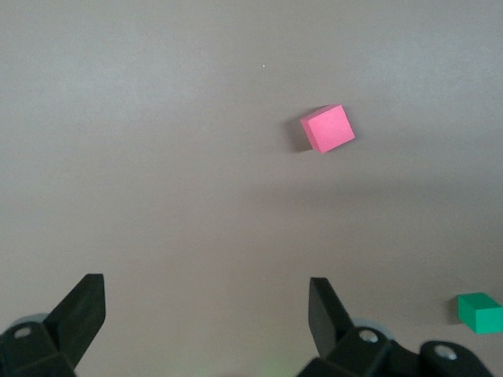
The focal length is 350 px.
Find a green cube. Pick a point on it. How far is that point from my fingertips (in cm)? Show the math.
Where the fingertips would meet: pixel (207, 297), depth ≈ 16.4 cm
Green cube: pixel (481, 311), depth ≈ 61.8 cm
Forward = object depth - fingertip depth = 61.8 - 16.4 = 45.4 cm
Right of the fingertips ≈ 46.3 cm
Down from the fingertips ≈ 20.0 cm
Distance = √(forward² + right² + down²) = √(45.4² + 46.3² + 20.0²) = 67.9 cm
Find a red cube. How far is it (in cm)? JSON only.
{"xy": [328, 129], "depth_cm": 55.6}
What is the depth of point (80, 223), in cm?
65.3
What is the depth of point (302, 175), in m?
0.631
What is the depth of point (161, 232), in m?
0.654
